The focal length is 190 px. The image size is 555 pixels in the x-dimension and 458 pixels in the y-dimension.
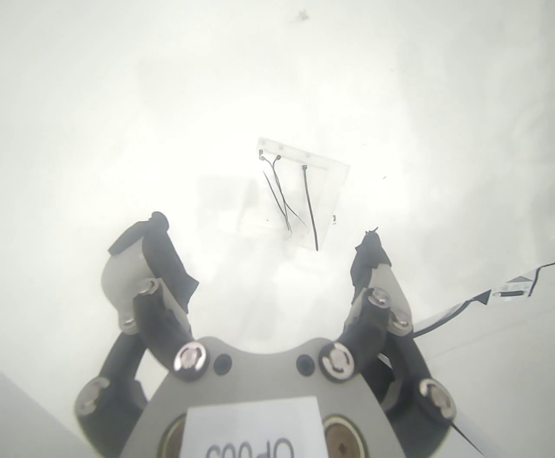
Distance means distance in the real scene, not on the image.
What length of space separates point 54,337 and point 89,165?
21.9cm

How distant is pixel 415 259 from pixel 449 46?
0.244 metres

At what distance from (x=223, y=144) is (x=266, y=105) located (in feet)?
0.204

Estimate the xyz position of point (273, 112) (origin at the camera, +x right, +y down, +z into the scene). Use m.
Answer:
(0.007, -0.123, 0.208)

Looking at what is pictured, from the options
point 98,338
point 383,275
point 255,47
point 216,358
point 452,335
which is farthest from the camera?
point 452,335

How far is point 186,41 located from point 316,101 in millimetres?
140

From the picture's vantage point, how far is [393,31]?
19.9 centimetres

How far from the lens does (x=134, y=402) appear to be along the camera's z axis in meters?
0.065

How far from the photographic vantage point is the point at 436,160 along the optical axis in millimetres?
235

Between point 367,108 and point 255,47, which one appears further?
point 367,108

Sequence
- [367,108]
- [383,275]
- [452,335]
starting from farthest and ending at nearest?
[452,335] > [367,108] > [383,275]

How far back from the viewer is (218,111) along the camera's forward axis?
203 millimetres

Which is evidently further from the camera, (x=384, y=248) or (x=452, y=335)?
(x=452, y=335)

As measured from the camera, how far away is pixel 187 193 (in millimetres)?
219

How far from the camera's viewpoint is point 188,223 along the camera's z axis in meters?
0.226

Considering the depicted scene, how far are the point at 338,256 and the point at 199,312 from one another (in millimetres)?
196

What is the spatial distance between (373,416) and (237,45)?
27.4cm

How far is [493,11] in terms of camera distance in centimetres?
20.2

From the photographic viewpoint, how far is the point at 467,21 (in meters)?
0.202

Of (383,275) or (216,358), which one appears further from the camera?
(383,275)

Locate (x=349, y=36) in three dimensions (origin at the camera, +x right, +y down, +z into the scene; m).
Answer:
(0.084, -0.195, 0.197)

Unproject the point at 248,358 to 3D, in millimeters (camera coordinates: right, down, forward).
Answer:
(-6, 41, 61)

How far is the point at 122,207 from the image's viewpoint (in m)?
0.216
